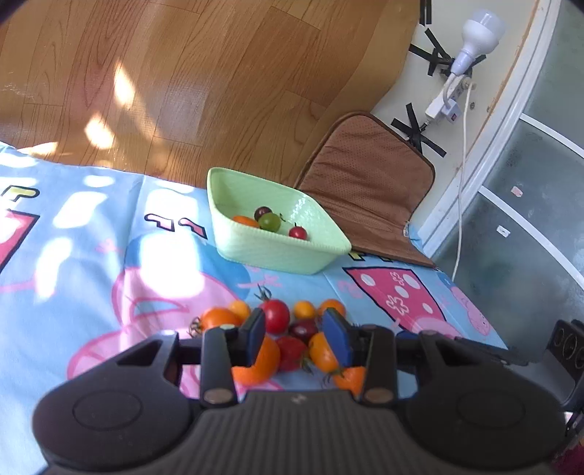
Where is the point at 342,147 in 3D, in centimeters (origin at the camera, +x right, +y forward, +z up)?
(8.3, 49.1, 20.0)

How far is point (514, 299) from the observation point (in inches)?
21.61

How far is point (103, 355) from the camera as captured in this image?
13.6 centimetres

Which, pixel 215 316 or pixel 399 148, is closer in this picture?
pixel 215 316

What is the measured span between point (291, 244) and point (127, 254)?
161mm

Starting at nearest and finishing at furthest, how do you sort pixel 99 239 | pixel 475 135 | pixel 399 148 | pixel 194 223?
pixel 99 239, pixel 194 223, pixel 399 148, pixel 475 135

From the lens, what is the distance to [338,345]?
0.385 feet

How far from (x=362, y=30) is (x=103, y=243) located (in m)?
0.489

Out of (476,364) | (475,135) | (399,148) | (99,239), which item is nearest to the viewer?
(476,364)

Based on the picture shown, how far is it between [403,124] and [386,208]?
214mm

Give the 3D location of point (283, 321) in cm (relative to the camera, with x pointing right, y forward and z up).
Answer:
(-1.3, 22.3, -5.8)

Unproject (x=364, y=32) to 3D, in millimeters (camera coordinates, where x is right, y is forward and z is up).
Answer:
(112, 344, 374)

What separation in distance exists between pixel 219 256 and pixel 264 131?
26.3cm

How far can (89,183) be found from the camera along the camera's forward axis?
0.877ft

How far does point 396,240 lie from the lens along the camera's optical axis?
641 mm

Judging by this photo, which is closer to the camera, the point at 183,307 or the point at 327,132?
the point at 183,307

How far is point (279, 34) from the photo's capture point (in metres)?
0.312

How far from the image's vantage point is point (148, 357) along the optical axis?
0.250ft

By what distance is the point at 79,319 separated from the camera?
143 millimetres

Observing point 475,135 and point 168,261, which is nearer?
point 168,261

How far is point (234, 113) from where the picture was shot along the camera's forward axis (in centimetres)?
39.4

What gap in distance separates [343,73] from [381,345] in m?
0.449

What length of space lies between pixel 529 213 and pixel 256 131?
2.286 feet
